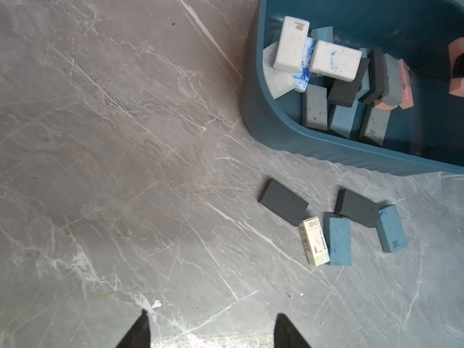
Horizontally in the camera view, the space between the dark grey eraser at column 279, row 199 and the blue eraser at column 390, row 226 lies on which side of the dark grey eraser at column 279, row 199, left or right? right
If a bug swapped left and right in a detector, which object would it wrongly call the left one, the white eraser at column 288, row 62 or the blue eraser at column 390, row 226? the blue eraser
